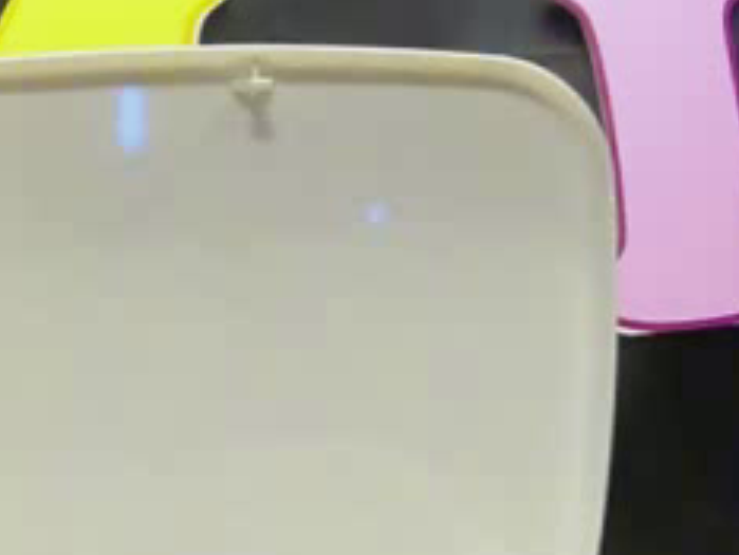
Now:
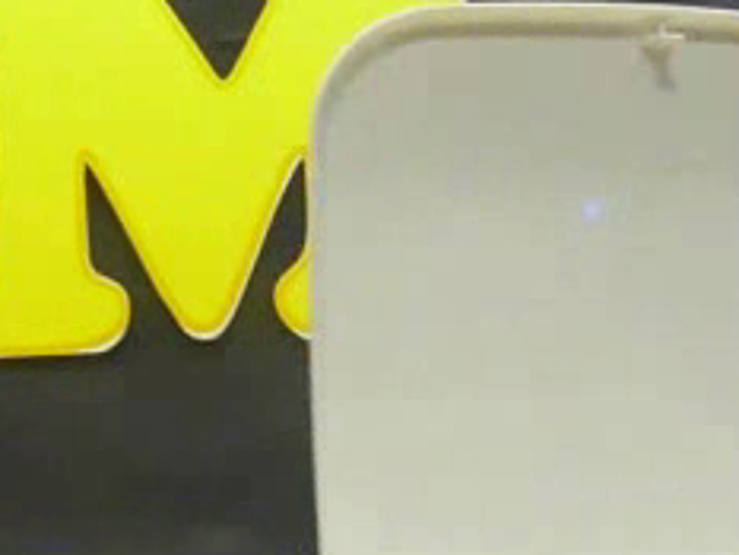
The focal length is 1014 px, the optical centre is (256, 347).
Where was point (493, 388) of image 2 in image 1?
[77, 463]
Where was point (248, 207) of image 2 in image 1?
out of view
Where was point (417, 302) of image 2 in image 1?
out of view
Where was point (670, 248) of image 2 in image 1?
[277, 307]
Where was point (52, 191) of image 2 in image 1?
out of view
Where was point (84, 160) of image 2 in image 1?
out of view
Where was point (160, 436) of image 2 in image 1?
out of view
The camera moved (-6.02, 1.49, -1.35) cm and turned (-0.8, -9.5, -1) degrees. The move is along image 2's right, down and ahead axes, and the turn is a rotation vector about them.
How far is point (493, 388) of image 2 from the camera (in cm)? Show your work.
In image 1: (77, 463)
Lens distortion: too large to triangulate
Depth: about 24.1 cm
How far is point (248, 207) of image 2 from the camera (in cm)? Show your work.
In image 1: out of view, so can't triangulate
Depth: about 57.3 cm
